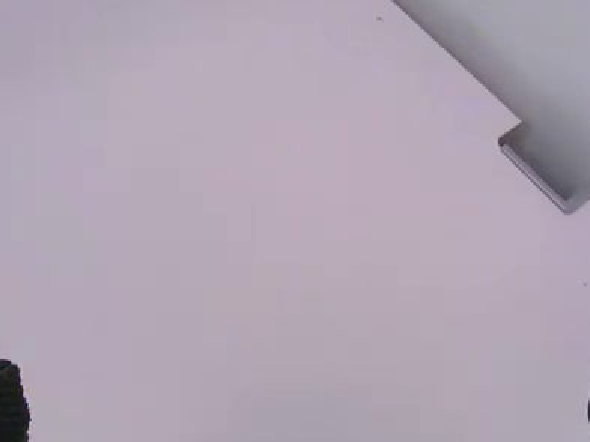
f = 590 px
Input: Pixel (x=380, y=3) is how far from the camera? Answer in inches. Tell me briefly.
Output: Looks like 16.8 in.
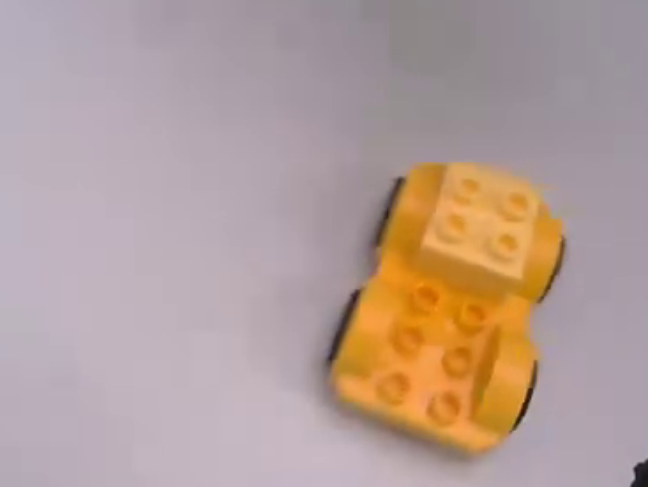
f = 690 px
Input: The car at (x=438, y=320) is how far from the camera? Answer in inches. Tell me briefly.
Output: Looks like 8.5 in.
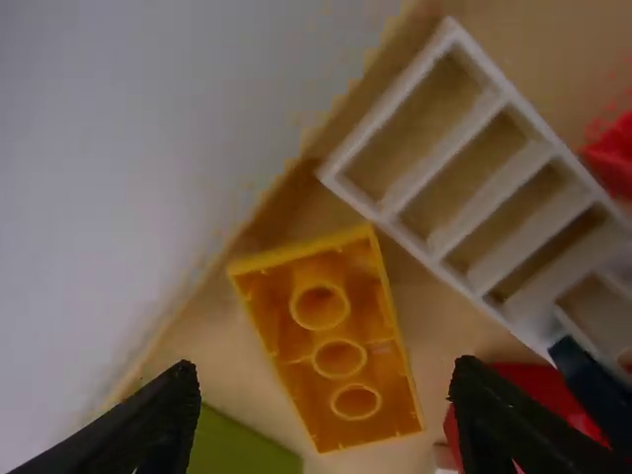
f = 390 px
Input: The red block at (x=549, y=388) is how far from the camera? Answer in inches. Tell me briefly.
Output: Looks like 4.9 in.
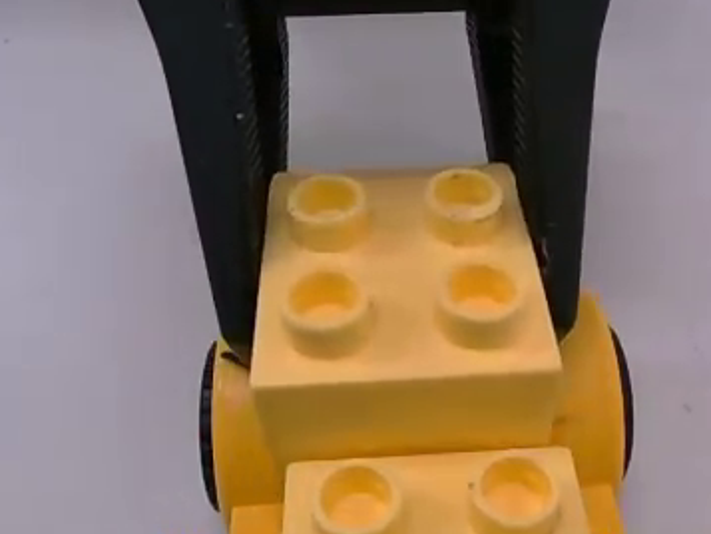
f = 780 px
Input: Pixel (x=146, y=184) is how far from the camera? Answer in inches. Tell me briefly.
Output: Looks like 7.4 in.
